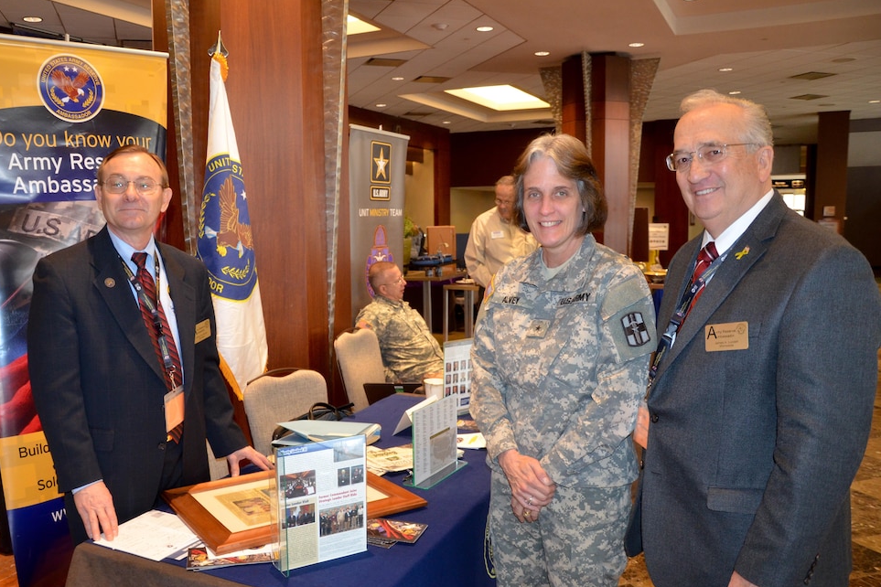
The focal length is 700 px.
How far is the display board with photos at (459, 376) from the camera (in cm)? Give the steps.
Edge pixels: (460, 339), (459, 414)
Physical size ≈ 28.2 cm
Size in the image = sqrt((460 - 459)^2 + (414 - 339)^2) = 75 px
Distance from the camera = focal length * physical size / size in the image = 700 * 28.2 / 75 = 263.2 cm
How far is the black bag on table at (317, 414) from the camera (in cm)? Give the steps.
Edge pixels: (273, 432), (352, 405)
Physical size ≈ 31.5 cm
Size in the image = sqrt((352 - 273)^2 + (432 - 405)^2) = 83 px
Distance from the camera = focal length * physical size / size in the image = 700 * 31.5 / 83 = 265.7 cm
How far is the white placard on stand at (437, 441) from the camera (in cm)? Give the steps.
Edge pixels: (437, 399), (437, 483)
Physical size ≈ 24.7 cm
Size in the image = 483 - 399 = 84 px
Distance from the camera = focal length * physical size / size in the image = 700 * 24.7 / 84 = 205.8 cm
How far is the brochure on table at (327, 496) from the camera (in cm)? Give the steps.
Edge pixels: (321, 442), (323, 562)
Physical size ≈ 25.6 cm
Size in the image = sqrt((323 - 321)^2 + (562 - 442)^2) = 120 px
Distance from the camera = focal length * physical size / size in the image = 700 * 25.6 / 120 = 149.3 cm
